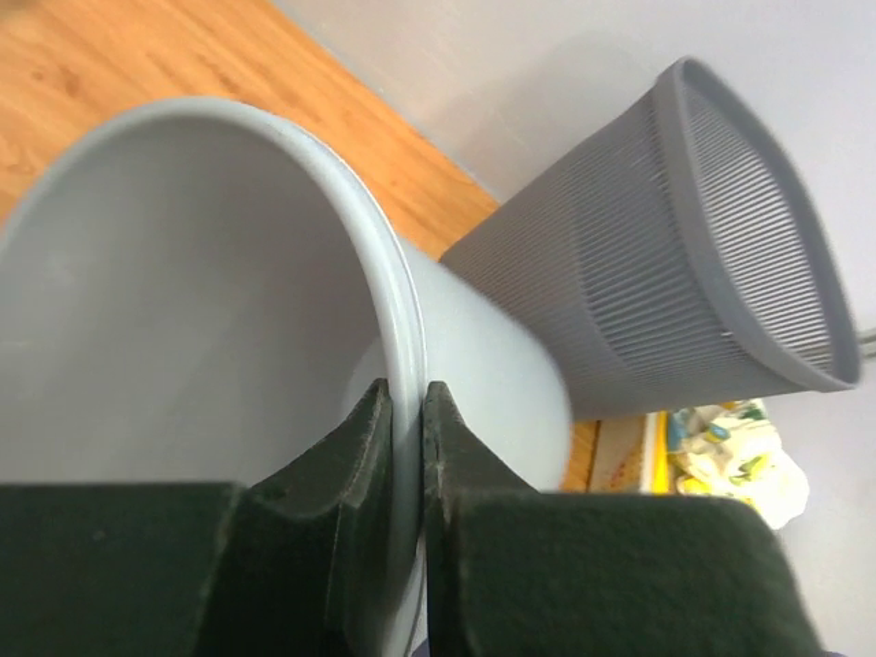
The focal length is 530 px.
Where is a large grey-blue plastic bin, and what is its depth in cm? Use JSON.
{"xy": [664, 260], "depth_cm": 33.9}
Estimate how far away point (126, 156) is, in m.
0.194
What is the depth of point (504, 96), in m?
0.582
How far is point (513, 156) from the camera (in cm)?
64.1
